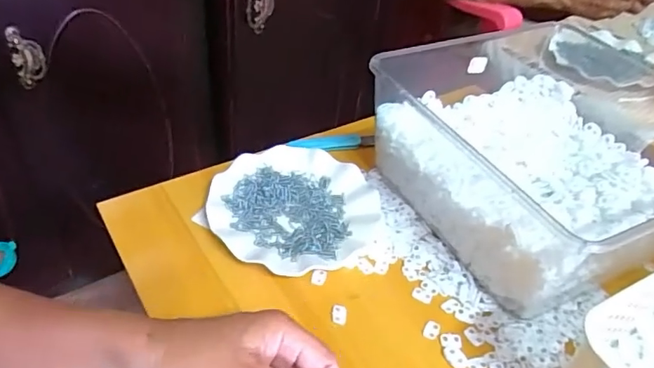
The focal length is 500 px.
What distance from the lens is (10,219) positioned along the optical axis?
0.755 m

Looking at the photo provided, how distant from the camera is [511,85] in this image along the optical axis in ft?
2.213

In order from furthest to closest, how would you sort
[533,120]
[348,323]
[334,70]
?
[334,70], [533,120], [348,323]

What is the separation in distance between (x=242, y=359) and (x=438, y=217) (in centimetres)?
30.5

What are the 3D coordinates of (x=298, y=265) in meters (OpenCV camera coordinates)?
(-0.028, 0.079, 0.479)

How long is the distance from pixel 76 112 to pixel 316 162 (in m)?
0.428

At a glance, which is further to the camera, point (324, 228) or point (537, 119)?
point (537, 119)

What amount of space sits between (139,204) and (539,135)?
0.488 meters

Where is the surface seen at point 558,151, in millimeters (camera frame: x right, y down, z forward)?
(277, -38, 621)

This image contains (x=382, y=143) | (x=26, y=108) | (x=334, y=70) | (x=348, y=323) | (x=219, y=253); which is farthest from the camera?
(x=334, y=70)

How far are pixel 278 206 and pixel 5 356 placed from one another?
11.96 inches

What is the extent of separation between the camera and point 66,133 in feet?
2.529

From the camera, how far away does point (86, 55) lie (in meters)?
0.740

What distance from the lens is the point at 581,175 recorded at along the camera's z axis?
0.593 metres

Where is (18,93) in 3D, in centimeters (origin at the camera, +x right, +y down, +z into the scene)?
(-44.7, -13.1, 69.9)

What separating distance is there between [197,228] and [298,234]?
4.36 inches

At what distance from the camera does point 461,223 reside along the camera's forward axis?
20.28 inches

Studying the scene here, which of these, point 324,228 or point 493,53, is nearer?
point 324,228

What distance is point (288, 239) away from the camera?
51.7cm

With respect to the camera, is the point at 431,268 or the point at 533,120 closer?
the point at 431,268

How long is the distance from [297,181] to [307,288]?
145 millimetres

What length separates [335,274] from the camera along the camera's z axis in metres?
0.498

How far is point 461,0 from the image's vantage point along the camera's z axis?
1091mm
